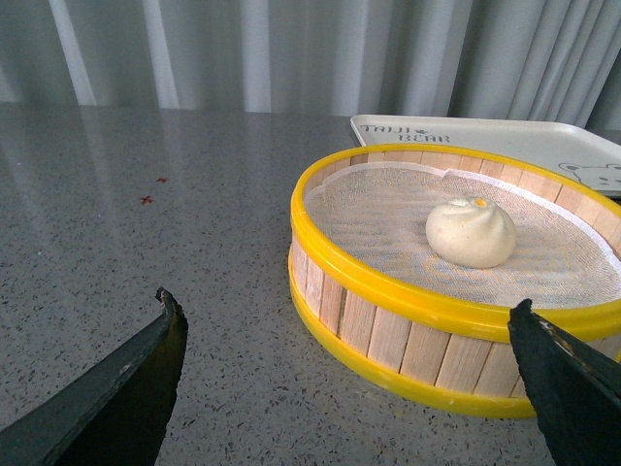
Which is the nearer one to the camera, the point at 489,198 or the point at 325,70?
the point at 489,198

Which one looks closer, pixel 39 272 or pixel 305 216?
pixel 305 216

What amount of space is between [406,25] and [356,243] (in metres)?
0.510

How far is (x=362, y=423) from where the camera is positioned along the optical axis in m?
0.190

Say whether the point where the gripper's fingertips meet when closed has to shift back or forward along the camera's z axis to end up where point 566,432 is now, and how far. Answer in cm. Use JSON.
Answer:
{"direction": "back", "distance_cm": 2.1}

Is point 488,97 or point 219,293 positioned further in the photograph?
point 488,97

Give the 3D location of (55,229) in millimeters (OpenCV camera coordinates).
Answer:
(-217, -8, 328)

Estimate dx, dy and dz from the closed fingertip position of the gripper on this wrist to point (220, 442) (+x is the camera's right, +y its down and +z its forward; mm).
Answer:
(-50, 73, 76)

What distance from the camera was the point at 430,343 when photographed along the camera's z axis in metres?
0.180

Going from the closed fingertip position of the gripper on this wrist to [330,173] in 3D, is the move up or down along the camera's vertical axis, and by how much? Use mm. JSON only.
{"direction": "up", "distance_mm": 74}

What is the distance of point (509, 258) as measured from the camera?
10.65 inches

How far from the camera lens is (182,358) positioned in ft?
0.312

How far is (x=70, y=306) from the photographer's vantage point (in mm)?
249

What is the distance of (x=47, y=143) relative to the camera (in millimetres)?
503

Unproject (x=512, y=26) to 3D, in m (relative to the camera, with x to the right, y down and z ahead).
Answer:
(0.316, -0.330, 0.598)

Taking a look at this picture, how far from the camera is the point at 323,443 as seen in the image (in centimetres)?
18.1

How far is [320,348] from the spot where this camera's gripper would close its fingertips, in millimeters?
135

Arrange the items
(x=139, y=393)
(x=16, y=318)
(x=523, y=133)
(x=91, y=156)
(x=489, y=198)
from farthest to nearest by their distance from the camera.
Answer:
(x=523, y=133)
(x=91, y=156)
(x=489, y=198)
(x=16, y=318)
(x=139, y=393)

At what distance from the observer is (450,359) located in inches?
7.08

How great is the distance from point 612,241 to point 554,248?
3.5cm

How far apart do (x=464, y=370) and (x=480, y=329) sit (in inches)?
1.08

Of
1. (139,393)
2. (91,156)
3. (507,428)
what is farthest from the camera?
(91,156)

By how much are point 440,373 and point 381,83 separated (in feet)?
1.936

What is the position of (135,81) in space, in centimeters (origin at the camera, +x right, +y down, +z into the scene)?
(-30.1, -27.2, 66.3)

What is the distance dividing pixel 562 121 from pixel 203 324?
0.745 meters

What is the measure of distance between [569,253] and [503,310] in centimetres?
15.1

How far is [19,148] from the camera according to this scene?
1.583 feet
